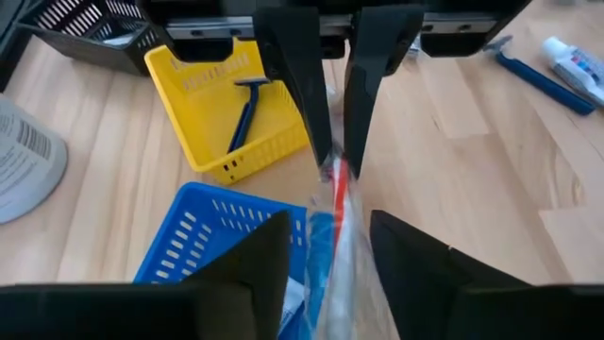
Q: Camera-to-surface at 103,181 range? Roughly is fine.
A: 29 cm
Q: Distance from the surface at 464,179 to the razor at 247,112? Roughly is fine.
A: 21 cm
Q: How far back from the lens is the razor at 247,112? Roughly is fine.
A: 30 cm
Q: Depth reading at the surface at 241,142? Roughly is fine.
A: 29 cm
